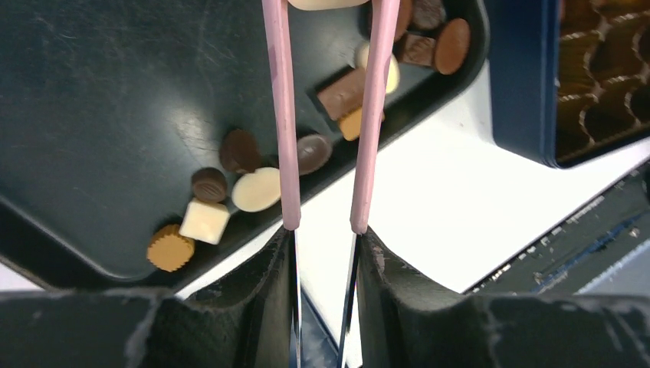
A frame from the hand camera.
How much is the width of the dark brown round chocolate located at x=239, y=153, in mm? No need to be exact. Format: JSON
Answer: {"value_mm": 27}
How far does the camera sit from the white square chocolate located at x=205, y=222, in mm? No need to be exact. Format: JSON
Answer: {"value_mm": 230}
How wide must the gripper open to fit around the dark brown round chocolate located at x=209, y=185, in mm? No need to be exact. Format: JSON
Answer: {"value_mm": 23}
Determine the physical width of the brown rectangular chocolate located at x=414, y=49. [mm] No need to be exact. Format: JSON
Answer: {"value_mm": 24}
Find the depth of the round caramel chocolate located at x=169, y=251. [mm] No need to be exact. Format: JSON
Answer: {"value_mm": 229}
